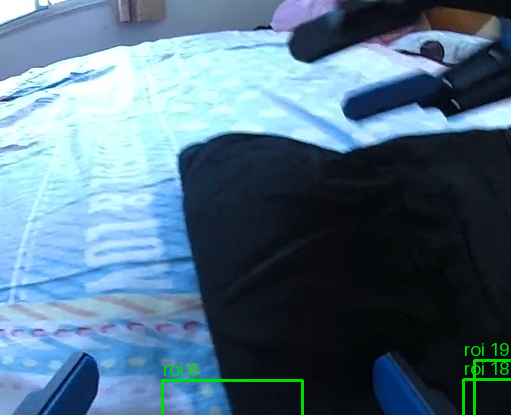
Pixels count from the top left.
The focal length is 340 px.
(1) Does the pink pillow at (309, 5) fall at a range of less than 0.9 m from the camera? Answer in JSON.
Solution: {"answer": false}
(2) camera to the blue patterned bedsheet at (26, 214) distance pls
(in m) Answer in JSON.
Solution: {"answer_m": 0.211}
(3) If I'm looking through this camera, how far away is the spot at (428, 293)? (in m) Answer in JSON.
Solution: {"answer_m": 0.130}
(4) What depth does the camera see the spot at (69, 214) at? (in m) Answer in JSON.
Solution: {"answer_m": 0.207}
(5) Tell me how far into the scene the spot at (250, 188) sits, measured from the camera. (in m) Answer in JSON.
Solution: {"answer_m": 0.164}
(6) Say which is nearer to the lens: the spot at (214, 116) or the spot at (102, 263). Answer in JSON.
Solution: {"answer": "spot at (102, 263)"}
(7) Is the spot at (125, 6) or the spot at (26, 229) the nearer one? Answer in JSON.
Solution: {"answer": "spot at (26, 229)"}
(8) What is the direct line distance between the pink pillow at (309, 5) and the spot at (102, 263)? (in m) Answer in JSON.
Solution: {"answer_m": 1.403}
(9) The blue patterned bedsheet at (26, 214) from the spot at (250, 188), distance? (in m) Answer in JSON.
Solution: {"answer_m": 0.177}
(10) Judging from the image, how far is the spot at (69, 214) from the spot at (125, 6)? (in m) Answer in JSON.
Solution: {"answer_m": 2.038}
